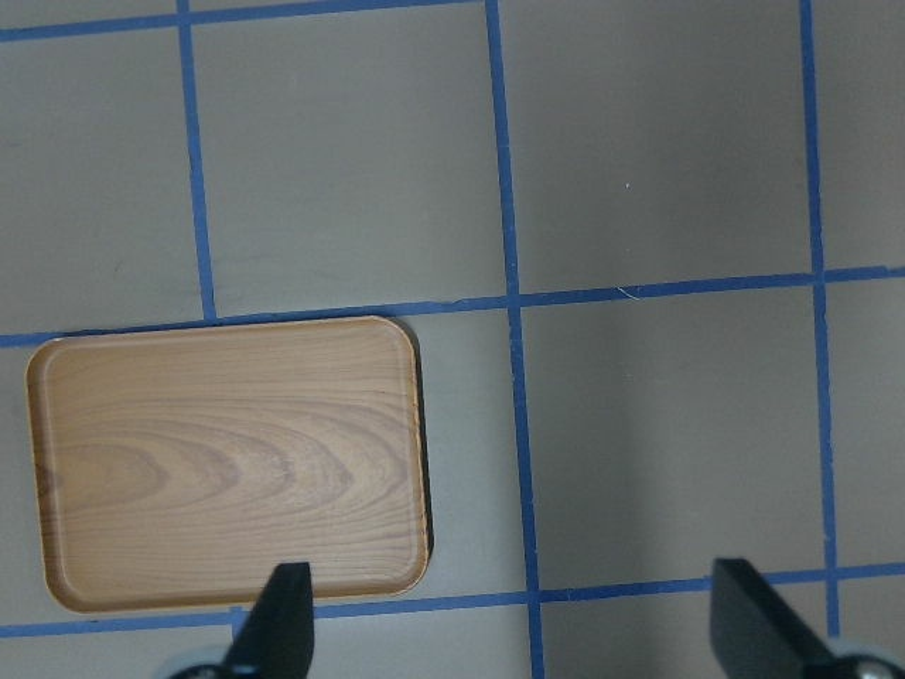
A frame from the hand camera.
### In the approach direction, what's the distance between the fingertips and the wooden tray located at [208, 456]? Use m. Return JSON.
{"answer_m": 0.362}

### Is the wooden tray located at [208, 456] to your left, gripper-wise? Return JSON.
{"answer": true}

